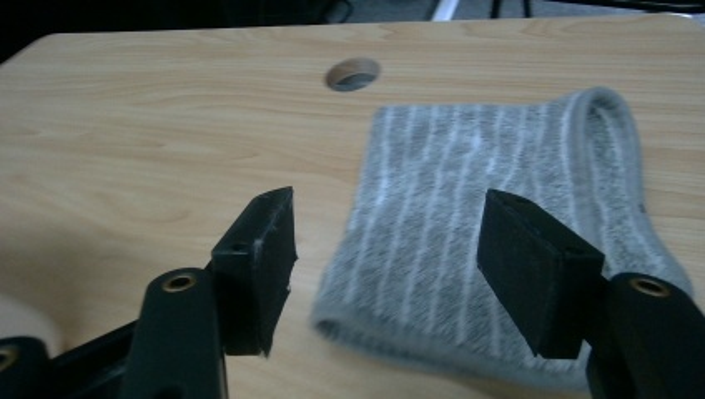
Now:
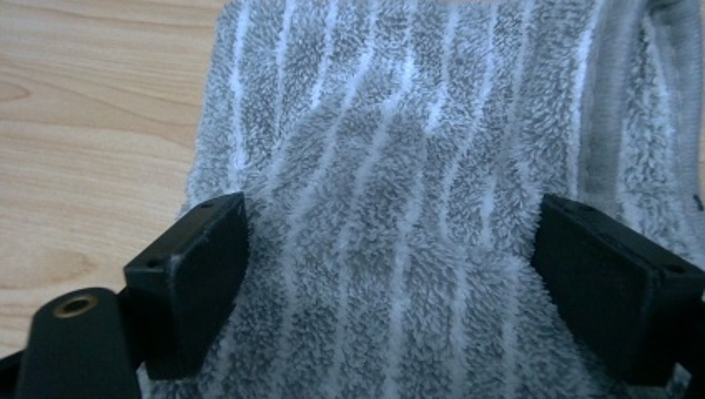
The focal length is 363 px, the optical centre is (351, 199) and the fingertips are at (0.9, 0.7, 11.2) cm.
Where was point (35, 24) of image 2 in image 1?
[256, 117]
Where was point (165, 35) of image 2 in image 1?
[328, 121]
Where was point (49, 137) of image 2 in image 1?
[270, 176]
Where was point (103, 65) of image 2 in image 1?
[296, 138]
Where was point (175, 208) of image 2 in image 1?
[345, 214]
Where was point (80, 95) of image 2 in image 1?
[284, 154]
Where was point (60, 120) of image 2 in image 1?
[275, 168]
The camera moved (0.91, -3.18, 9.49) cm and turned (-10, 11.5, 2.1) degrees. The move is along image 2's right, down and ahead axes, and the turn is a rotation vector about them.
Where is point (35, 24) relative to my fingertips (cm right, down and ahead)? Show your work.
Match in image 1: (256, 117)
Lens distortion: small
Corrected for the turn = (256, 117) rotated by (10, -11.5, -2.1) degrees = (159, 42)
Parallax in x = 159 − 35 = 124 px
Pixels from centre = 159 − 351 = -192 px
Depth = (focal length × move right − pixels from centre × move ahead) / parallax = (363 × 0.91 − (-192) × 9.49) / 124 = (330.33 − (-1822.08)) / 124 = 2152.41 / 124 = 17.4 cm
Right of the camera ≈ -15.3 cm
Down from the camera ≈ -8.4 cm
Offset = (right, down, depth) − fingertips = (-15.3, -8.4, 17.4) − (0.9, 0.7, 11.2) = (-16.2, -9.1, 6.2) cm
Would the fingertips close on that exact spot? no
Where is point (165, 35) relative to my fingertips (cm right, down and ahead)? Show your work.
Match in image 1: (328, 121)
Lens distortion: small
Corrected for the turn = (328, 121) rotated by (10, -11.5, -2.1) degrees = (245, 49)
Parallax in x = 245 − 165 = 80 px
Pixels from centre = 245 − 351 = -106 px
Depth = (focal length × move right − pixels from centre × move ahead) / parallax = (363 × 0.91 − (-106) × 9.49) / 80 = (330.33 − (-1005.94)) / 80 = 1336.27 / 80 = 16.7 cm
Right of the camera = (x − centre x) × depth / focal length = (165 − 351) × 16.7 / 363 = -8.6 cm
Down from the camera = (y − centre y) × depth / focal length = (35 − 199) × 16.7 / 363 = -7.5 cm
Offset = (right, down, depth) − fingertips = (-8.6, -7.5, 16.7) − (0.9, 0.7, 11.2) = (-9.5, -8.2, 5.5) cm
Would the fingertips close on that exact spot? no
